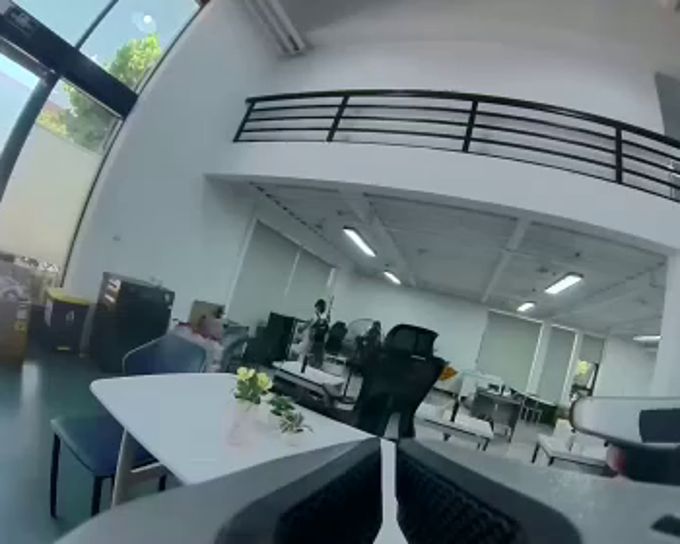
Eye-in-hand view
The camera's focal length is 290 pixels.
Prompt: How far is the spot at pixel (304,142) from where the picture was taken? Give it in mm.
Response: 3118 mm

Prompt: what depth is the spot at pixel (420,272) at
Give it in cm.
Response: 551.9 cm

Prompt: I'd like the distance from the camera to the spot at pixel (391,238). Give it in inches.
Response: 187.0 in

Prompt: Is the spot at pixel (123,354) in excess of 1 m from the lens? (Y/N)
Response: Y

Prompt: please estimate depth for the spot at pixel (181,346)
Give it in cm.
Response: 120.0 cm

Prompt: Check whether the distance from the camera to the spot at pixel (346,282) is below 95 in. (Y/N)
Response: N

